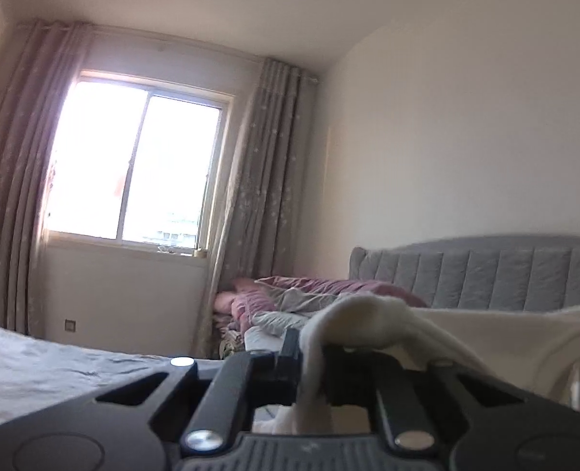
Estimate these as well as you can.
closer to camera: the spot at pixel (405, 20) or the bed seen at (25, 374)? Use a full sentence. Measured from the camera, the closer of the spot at pixel (405, 20) and the bed seen at (25, 374) is the bed seen at (25, 374).
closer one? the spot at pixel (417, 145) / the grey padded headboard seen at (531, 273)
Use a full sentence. Between the grey padded headboard seen at (531, 273) and the spot at pixel (417, 145), the nearer to the camera turns out to be the grey padded headboard seen at (531, 273).
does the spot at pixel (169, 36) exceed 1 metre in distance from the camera yep
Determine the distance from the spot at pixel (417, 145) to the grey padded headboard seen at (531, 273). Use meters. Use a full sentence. The grey padded headboard seen at (531, 273) lies at a distance from the spot at pixel (417, 145) of about 0.93 metres.
